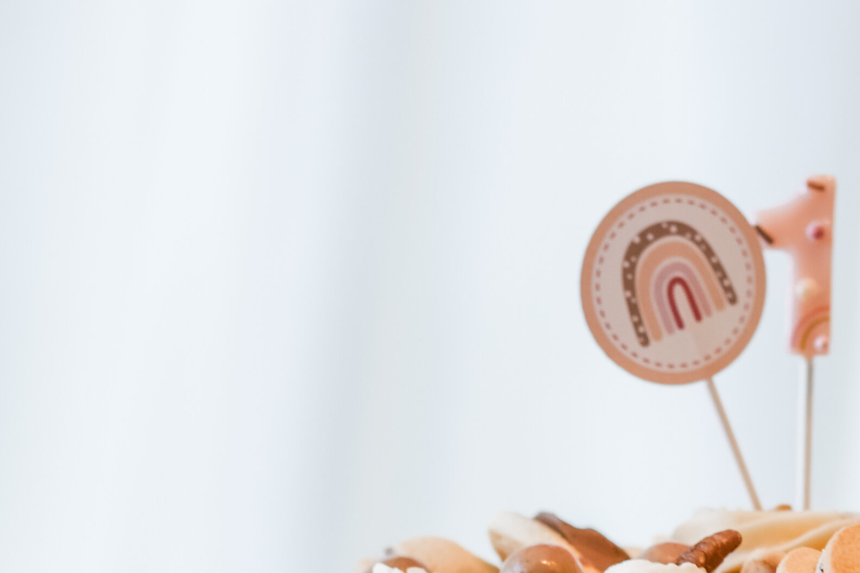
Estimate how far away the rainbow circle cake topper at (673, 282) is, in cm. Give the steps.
Edge pixels: (672, 182), (672, 383)
Physical size: about 5.3 cm
Size in the image = 383 - 182 = 201 px
Focal length: about 4040 px
Distance = focal length * physical size / size in the image = 4040 * 5.3 / 201 = 106.5 cm
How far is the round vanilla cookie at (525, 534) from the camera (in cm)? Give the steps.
Edge pixels: (489, 539), (564, 538)
Physical size: about 1.9 cm
Size in the image = sqrt((564 - 489)^2 + (539 - 538)^2) = 75 px
Distance = focal length * physical size / size in the image = 4040 * 1.9 / 75 = 102.3 cm
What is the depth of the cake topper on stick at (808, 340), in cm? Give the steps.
Edge pixels: (814, 175), (802, 505)
Physical size: about 8.8 cm
Size in the image = sqrt((814 - 802)^2 + (505 - 175)^2) = 330 px
Distance = focal length * physical size / size in the image = 4040 * 8.8 / 330 = 107.7 cm
